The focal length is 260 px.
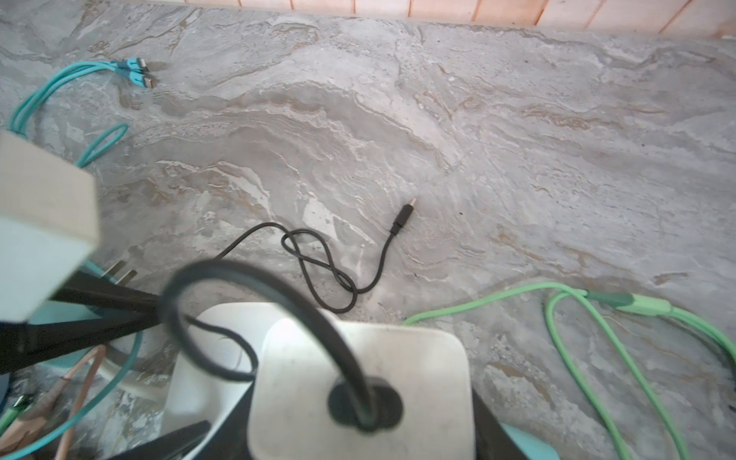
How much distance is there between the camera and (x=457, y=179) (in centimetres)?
20.2

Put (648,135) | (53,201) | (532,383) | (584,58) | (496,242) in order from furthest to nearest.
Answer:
1. (584,58)
2. (648,135)
3. (496,242)
4. (532,383)
5. (53,201)

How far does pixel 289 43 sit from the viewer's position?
267 millimetres

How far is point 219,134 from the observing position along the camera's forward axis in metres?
0.232

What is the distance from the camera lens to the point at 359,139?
221mm

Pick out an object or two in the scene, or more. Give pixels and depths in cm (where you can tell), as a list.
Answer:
- black cable (303,254)
- white cube plug (299,383): 6.5 cm

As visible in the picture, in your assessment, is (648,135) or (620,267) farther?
(648,135)

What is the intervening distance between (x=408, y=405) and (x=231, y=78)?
0.963 feet

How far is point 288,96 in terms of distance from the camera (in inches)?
9.55

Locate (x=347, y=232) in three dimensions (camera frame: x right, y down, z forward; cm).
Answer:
(-0.2, 0.5, 19.3)

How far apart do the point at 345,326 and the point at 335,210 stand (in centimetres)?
13.5

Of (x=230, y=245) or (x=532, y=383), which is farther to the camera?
(x=230, y=245)

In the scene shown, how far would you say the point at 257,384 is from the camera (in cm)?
6.5

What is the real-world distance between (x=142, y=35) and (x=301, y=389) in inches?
15.50

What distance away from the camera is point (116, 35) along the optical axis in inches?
11.50

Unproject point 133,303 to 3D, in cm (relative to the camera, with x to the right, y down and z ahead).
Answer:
(-11.8, 4.1, 14.1)

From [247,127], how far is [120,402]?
209 millimetres

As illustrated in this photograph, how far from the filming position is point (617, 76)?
0.225 metres
